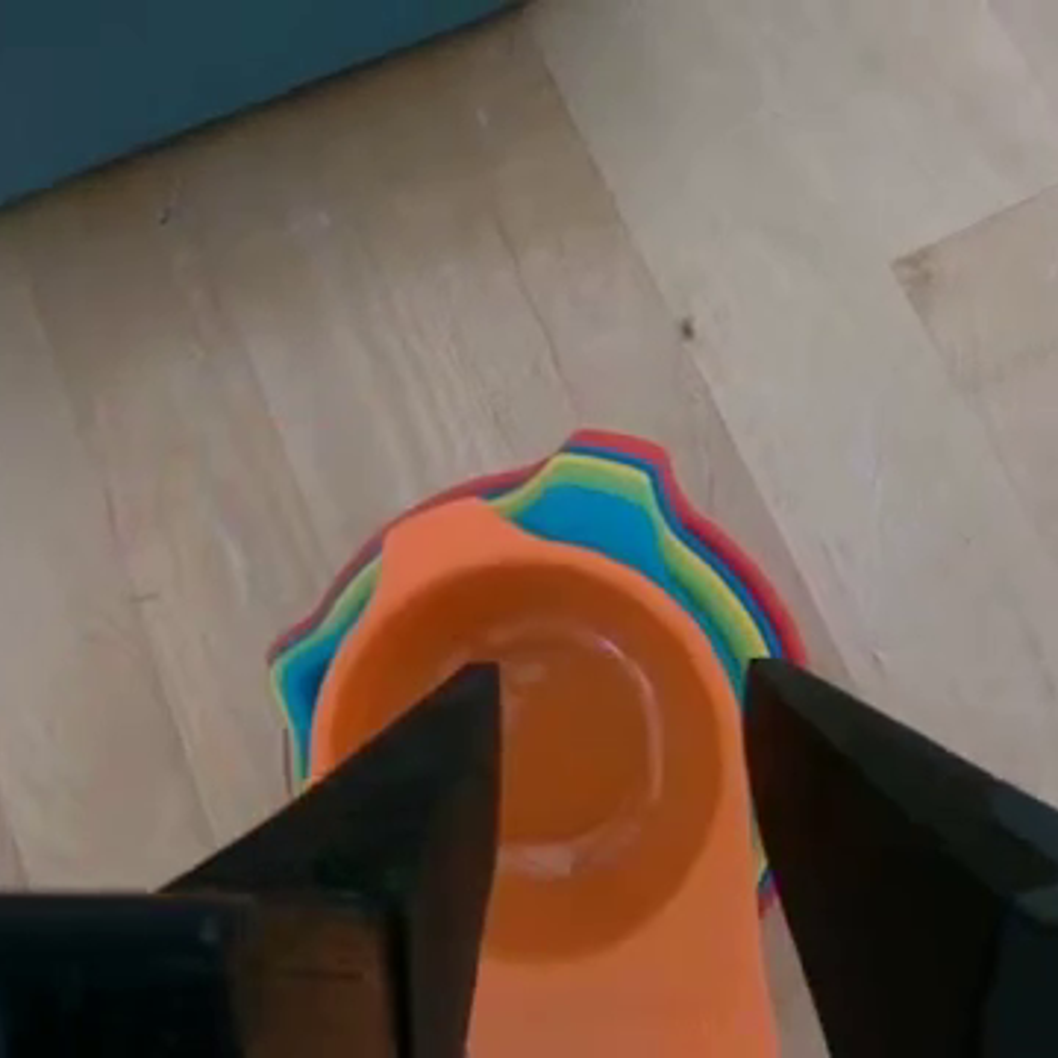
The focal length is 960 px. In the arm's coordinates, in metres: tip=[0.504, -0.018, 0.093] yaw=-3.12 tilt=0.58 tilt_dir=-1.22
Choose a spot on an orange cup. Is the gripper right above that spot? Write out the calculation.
Orange cup: pixel (524, 733)
Where the gripper would land: (638, 705)
Gap right in the picture ~ -0.016 m
Gap up in the picture ~ -0.004 m
Picture right, in the arm's axes = (cos(yaw), sin(yaw)) = (cos(-3.12), sin(-3.12)) = (-1.000, -0.022)
Picture up, in the arm's axes = (-sin(yaw), cos(yaw)) = (0.022, -1.000)
Move = gap right * picture right + gap up * picture up = -0.016 * (-1.000, -0.022) + (-0.004) * (0.022, -1.000) = (0.016, 0.004) m
Goal = tip + move = (0.504, -0.018) + (0.016, 0.004) = (0.520, -0.014) m
Length of the move = sqrt(0.016**2 + 0.004**2) = 0.016 m
Lined up (within 0.02 m)? 0.016 < 0.02, so yes
